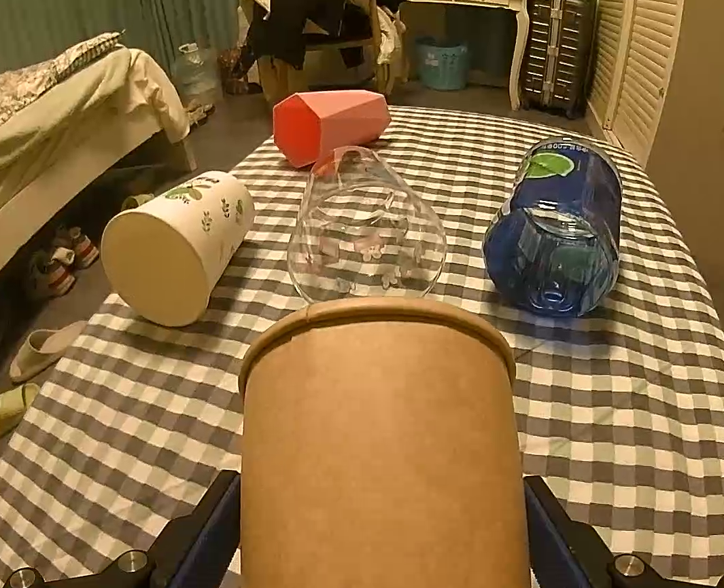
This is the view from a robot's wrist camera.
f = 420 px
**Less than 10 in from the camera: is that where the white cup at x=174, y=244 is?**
Yes.

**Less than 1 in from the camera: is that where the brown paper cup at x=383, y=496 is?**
No.

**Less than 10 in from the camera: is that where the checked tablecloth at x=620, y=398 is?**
Yes.

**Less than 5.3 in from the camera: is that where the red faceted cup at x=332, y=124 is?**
No.

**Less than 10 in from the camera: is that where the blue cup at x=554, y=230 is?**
Yes.

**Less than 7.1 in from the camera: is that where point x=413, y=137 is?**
No.

